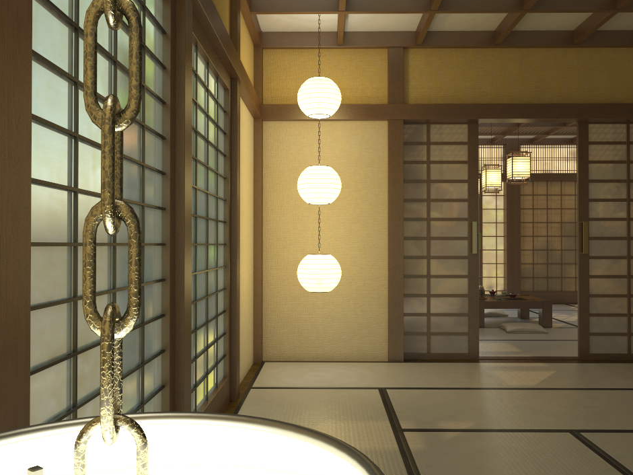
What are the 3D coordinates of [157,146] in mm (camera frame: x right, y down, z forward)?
(-653, -375, 2457)

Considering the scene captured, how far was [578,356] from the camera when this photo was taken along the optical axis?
5.60m

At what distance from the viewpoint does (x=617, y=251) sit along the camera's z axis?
561cm

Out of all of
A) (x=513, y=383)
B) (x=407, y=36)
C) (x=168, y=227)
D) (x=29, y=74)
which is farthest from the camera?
(x=407, y=36)

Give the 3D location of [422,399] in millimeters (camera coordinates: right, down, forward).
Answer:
(735, 1118, 4120)

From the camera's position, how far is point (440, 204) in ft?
18.5

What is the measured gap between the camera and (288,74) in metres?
5.56

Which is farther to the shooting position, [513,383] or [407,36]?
[407,36]

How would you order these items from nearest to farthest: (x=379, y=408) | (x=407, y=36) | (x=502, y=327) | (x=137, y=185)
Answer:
(x=137, y=185)
(x=379, y=408)
(x=407, y=36)
(x=502, y=327)

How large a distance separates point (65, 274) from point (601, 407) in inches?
141

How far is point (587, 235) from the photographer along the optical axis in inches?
219

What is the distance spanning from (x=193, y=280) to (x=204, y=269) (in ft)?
0.90

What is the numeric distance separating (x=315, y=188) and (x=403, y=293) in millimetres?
1560

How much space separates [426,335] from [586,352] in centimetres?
151

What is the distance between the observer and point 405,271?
5.65 m

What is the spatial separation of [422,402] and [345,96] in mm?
2888

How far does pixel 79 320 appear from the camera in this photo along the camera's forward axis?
1686mm

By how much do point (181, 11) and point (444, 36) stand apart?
3.44 m

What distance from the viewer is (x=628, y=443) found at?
10.5 feet

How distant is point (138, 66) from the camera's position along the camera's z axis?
0.19 meters

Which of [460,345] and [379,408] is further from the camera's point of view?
[460,345]

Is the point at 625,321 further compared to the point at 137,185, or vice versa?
the point at 625,321

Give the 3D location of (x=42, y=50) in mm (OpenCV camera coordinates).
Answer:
(-672, -460, 1467)
